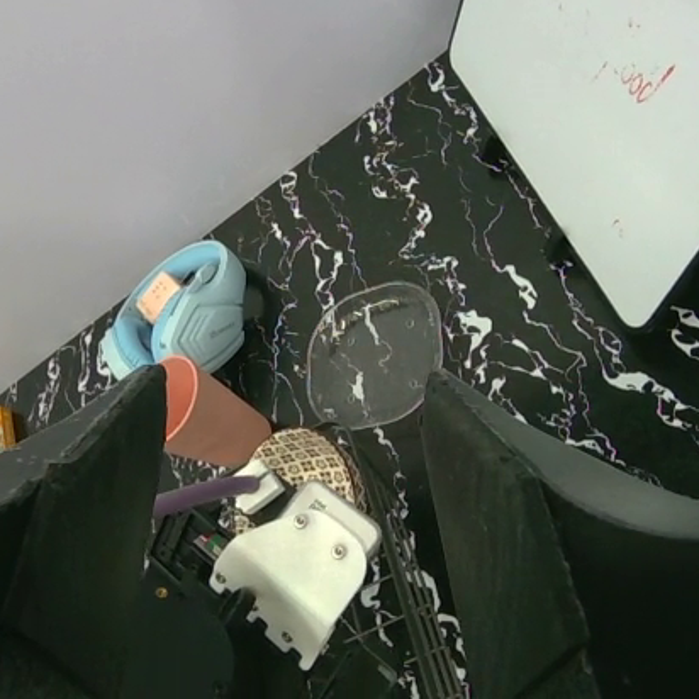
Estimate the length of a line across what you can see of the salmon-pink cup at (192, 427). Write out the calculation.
True size: about 7.4 cm
Endpoints: (173, 453), (223, 387)
Size in the image = sqrt((223 - 173)^2 + (453 - 387)^2) = 83 px
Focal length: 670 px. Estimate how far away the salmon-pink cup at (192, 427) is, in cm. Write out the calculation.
Depth = focal length * true size / size in the image = 670 * 7.4 / 83 = 59.7 cm
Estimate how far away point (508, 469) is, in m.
0.09
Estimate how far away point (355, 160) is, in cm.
79.5
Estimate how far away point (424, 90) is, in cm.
78.1
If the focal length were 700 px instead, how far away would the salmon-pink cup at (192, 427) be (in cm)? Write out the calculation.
Depth = focal length * true size / size in the image = 700 * 7.4 / 83 = 62.4 cm
